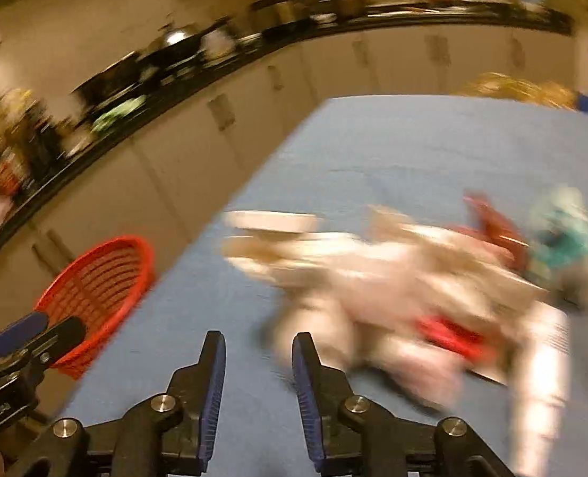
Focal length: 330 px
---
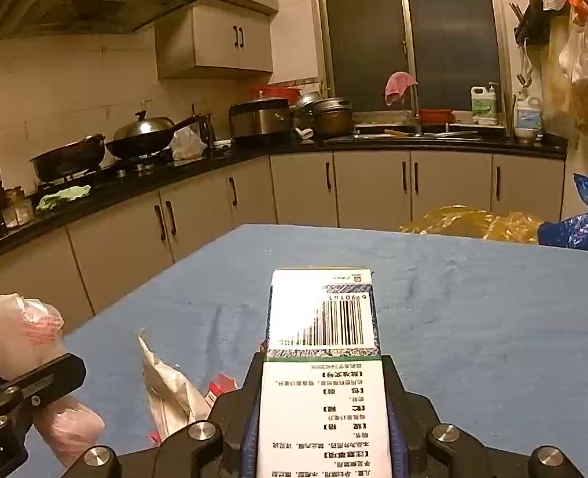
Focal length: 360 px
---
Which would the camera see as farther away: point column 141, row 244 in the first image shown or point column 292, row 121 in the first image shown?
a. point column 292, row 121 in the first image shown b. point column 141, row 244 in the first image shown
a. point column 292, row 121 in the first image shown
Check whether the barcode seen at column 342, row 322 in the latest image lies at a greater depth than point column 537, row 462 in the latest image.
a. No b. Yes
b. Yes
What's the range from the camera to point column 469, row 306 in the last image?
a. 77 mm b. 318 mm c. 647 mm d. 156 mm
b. 318 mm
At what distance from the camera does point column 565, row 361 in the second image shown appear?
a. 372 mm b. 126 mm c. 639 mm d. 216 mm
d. 216 mm
